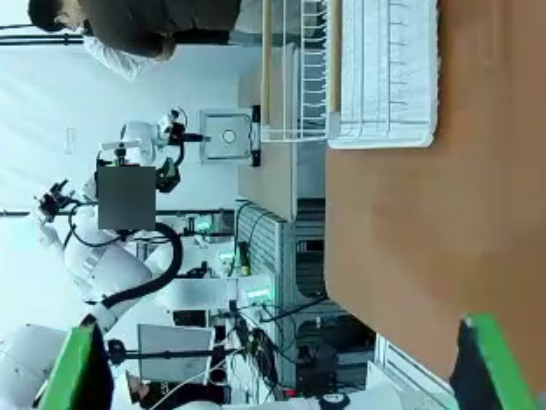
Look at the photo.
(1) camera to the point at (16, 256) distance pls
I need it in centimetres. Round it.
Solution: 393 centimetres
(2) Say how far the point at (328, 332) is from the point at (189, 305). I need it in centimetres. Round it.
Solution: 61 centimetres
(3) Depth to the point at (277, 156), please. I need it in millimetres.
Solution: 2281 millimetres
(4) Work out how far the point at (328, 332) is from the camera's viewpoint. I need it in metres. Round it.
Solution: 2.46 metres
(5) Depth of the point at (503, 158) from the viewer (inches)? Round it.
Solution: 25 inches
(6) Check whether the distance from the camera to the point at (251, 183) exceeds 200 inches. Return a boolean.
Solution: false
